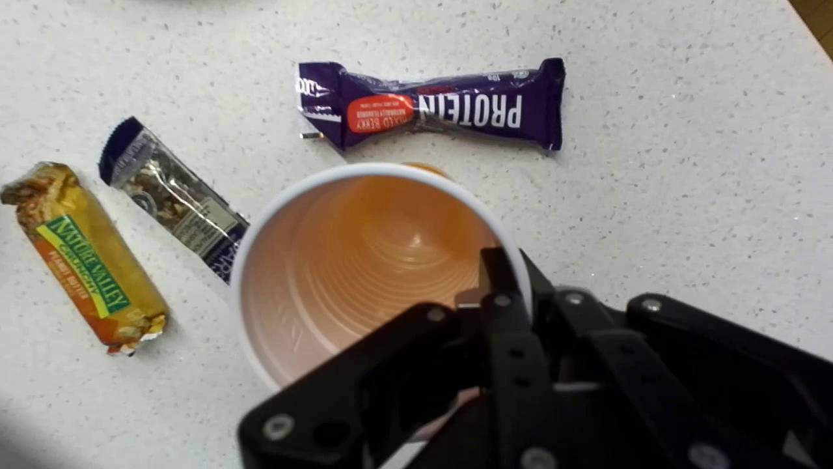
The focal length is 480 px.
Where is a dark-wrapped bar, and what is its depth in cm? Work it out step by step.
Location: (176, 191)
Edges: (158, 221), (196, 175)
Span in the image = √((196 − 158)² + (221 − 175)²) = 60 px
Actual span ≈ 3.6 cm
Depth = focal length × actual span / span in the image = 480 × 3.6 / 60 = 28.8 cm
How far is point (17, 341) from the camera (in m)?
0.34
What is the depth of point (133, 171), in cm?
28.4
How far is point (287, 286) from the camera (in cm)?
18.7
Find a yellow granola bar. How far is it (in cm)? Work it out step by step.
Location: (94, 261)
Edges: (27, 172), (149, 340)
Span in the image = √((149 − 27)² + (340 − 172)²) = 208 px
Actual span ≈ 12.3 cm
Depth = focal length × actual span / span in the image = 480 × 12.3 / 208 = 28.4 cm
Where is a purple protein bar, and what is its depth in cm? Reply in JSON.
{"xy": [455, 116], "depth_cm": 25.1}
